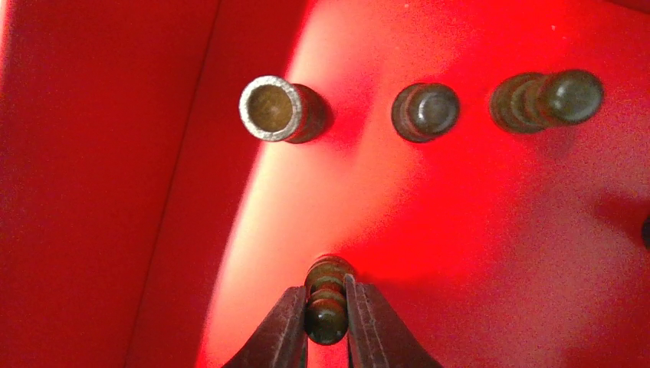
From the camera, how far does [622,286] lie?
9.4cm

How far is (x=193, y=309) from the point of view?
112mm

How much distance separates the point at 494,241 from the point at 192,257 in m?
0.095

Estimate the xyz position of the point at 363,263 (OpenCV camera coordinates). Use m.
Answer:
(0.012, 0.024, 0.102)

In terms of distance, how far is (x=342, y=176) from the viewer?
0.099 metres

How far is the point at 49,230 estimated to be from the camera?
0.209 feet

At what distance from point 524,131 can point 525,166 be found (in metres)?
0.013

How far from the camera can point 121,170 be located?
78mm

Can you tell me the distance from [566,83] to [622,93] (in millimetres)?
39

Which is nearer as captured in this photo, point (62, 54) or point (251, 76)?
point (62, 54)

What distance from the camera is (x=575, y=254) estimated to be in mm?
94

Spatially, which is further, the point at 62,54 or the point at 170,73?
the point at 170,73

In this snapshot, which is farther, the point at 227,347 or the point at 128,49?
the point at 227,347

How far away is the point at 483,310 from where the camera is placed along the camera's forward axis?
100 mm

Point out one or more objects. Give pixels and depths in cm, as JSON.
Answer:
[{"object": "red tray", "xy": [92, 192], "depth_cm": 7.1}]

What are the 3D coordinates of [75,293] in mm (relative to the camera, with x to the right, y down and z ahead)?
(-60, 25, 78)

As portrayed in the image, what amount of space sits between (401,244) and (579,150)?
0.182ft

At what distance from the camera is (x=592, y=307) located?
0.315 ft
